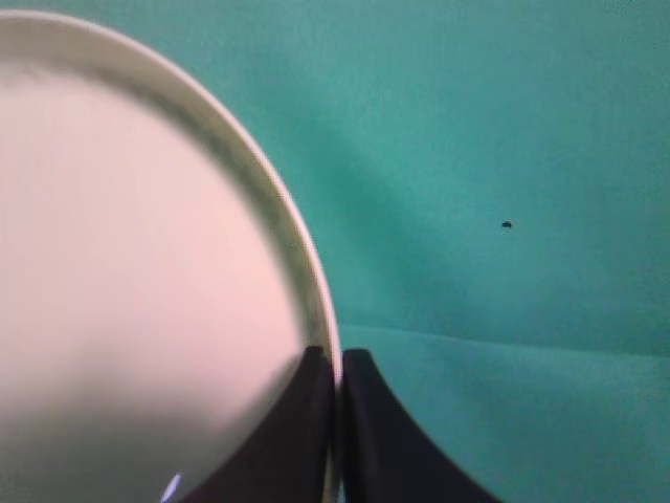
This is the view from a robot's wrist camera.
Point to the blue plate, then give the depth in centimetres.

not in frame

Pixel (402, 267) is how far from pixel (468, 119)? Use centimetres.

roughly 6.1 centimetres

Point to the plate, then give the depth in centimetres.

(126, 272), 12.9 centimetres

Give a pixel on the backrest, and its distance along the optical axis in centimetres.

no backrest in view

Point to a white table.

not in the image

